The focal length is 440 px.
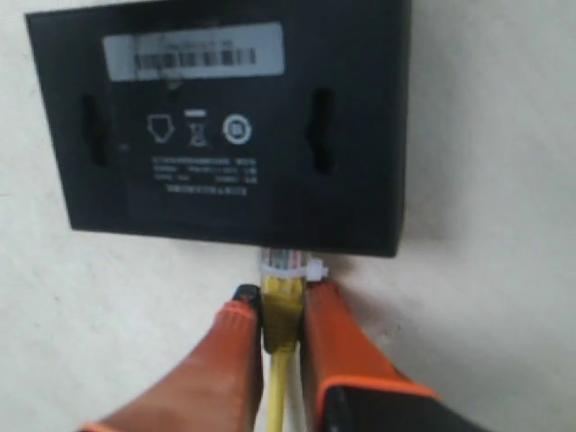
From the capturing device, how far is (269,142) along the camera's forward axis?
0.087 metres

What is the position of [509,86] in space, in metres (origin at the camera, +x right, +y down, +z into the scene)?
(0.046, -0.023, 0.093)

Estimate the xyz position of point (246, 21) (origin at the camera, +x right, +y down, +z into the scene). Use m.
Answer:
(-0.007, -0.032, 0.081)

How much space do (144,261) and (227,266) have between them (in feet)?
0.096

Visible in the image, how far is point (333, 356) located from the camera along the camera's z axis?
0.267ft

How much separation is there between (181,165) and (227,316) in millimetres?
34

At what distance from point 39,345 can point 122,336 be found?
0.137 ft

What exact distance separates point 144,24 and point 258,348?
7.2cm

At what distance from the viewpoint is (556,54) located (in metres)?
0.089

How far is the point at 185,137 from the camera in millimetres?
92

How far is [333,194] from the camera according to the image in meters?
0.087

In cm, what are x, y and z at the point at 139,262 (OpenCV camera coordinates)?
(-4.7, 2.1, 14.1)

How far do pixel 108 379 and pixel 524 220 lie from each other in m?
0.147

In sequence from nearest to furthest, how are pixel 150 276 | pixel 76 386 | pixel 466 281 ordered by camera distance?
pixel 466 281
pixel 150 276
pixel 76 386

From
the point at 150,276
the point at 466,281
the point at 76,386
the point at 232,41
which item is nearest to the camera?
the point at 232,41

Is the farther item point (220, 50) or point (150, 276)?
point (150, 276)

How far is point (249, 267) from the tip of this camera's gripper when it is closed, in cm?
1.7

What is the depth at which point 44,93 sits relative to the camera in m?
0.100

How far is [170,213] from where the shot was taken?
3.94 inches

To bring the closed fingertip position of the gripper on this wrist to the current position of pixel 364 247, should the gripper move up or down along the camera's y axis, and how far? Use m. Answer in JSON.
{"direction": "up", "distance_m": 0.022}

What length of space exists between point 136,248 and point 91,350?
0.165 feet

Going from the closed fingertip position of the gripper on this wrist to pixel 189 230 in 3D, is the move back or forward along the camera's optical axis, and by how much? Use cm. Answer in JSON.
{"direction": "back", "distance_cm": 2.0}

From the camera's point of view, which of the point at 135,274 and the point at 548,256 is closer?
the point at 548,256

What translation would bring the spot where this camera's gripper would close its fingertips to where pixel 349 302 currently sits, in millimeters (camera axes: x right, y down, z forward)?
(18, -3, 0)

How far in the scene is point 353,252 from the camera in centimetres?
9.1

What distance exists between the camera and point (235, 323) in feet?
0.304

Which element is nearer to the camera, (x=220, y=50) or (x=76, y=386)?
(x=220, y=50)
